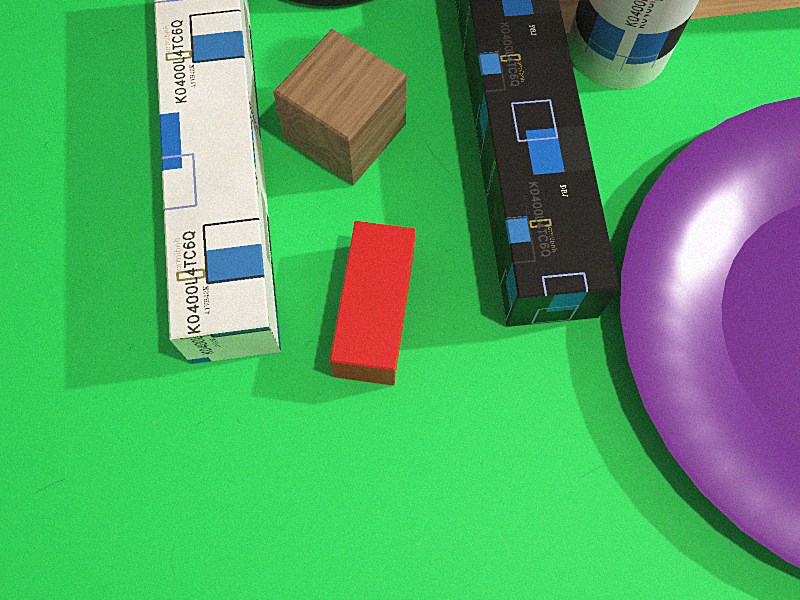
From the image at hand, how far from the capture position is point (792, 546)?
0.32m

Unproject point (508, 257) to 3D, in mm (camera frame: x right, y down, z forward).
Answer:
(47, -18, 345)

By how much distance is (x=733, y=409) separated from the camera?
0.35 m

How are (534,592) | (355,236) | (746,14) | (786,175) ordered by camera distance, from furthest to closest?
(746,14)
(786,175)
(355,236)
(534,592)

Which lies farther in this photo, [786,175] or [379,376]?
[786,175]

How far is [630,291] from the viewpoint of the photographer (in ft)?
1.17

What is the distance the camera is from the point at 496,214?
0.36 m

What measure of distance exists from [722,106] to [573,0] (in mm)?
97

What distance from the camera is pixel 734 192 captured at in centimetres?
38.1

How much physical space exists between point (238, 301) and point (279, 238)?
2.39 inches

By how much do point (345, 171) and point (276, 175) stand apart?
3.6 cm

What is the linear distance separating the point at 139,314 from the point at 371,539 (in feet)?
0.48

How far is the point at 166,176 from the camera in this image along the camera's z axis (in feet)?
1.15

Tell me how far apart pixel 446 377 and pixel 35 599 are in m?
0.19

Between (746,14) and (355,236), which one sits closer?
(355,236)

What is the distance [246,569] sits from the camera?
1.091ft

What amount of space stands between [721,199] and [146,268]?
10.74 inches

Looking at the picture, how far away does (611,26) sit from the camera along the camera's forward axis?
1.230 ft

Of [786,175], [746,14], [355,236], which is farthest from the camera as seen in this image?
[746,14]

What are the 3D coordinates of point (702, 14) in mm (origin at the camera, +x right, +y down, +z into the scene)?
(161, -152, 429)

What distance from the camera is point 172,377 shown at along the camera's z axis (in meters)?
0.36

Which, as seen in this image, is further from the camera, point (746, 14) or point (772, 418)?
point (746, 14)

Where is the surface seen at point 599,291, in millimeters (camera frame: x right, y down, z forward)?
(83, -4, 335)
